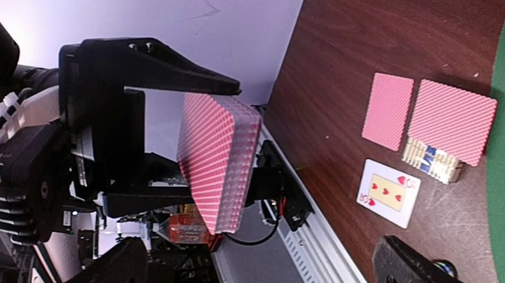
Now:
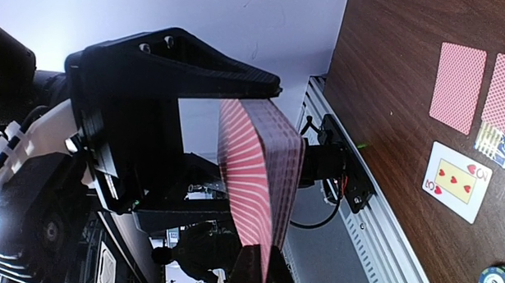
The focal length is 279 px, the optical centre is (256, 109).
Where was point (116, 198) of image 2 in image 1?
[85, 185]
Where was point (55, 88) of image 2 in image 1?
[35, 78]
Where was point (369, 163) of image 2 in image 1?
[306, 183]
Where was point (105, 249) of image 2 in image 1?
[36, 277]
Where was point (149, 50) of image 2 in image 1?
[136, 50]
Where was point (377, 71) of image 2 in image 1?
[315, 100]
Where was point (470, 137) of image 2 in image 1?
[399, 152]
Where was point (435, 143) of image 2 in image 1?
[367, 161]
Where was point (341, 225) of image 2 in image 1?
[280, 244]
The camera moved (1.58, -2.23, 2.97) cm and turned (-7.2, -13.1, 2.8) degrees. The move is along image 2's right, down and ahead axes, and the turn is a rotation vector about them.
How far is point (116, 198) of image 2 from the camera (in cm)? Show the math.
In image 1: (85, 185)
Lens distortion: too large to triangulate
Estimated depth ≈ 15.0 cm
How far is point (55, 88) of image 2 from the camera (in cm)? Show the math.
In image 1: (35, 78)
Lens distortion: too large to triangulate
Estimated depth ≈ 14.9 cm
